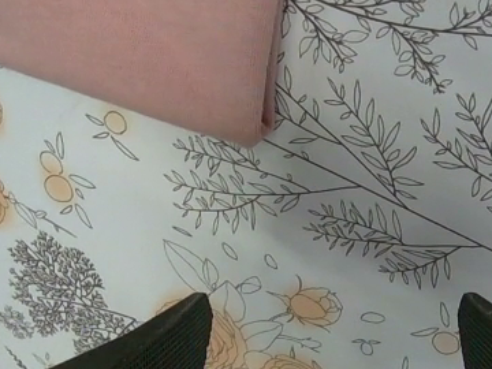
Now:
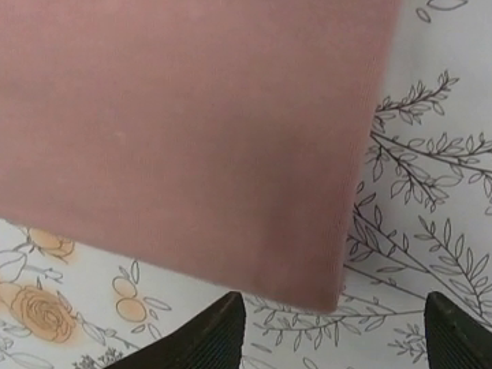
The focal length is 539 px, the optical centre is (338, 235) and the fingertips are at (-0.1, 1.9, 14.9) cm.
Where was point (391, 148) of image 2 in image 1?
out of view
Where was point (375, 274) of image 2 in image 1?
[287, 145]
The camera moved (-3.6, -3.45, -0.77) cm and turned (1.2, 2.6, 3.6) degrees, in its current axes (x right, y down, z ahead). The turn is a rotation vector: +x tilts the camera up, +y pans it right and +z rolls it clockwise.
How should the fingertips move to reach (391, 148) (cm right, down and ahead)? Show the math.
Same point in image 1: out of view, so can't triangulate
Depth by eye ~ 15.0 cm
Right of the camera = (x - centre x) * depth / focal length = (391 - 338) * 15.0 / 539 = 1.5 cm
Down from the camera = (y - centre y) * depth / focal length = (148 - 235) * 15.0 / 539 = -2.4 cm
From the fingertips = (right, down, depth) - fingertips = (1.5, -2.4, 15.0) - (-0.1, 1.9, 14.9) = (1.6, -4.3, 0.1) cm
Would closing now pinch that exact spot? no
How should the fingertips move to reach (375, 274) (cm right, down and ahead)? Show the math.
Same point in image 1: (287, 145)
Lens distortion: small
Corrected for the turn = (287, 145) rotated by (-1.2, -2.6, -3.6) degrees = (257, 160)
Shift in x = 257 - 375 = -118 px
Pixels from centre = 257 - 338 = -81 px
Depth = (focal length * move right - pixels from centre * move ahead) / shift = (539 * (-3.6) - (-81) * (-0.77)) / (-118) = (-1940.4 - 62.37) / (-118) = -2002.77 / (-118) = 17.0 cm
Right of the camera = (x - centre x) * depth / focal length = (375 - 338) * 17.0 / 539 = 1.2 cm
Down from the camera = (y - centre y) * depth / focal length = (274 - 235) * 17.0 / 539 = 1.2 cm
From the fingertips = (right, down, depth) - fingertips = (1.2, 1.2, 17.0) - (-0.1, 1.9, 14.9) = (1.3, -0.7, 2.1) cm
Would closing now pinch that exact spot? no
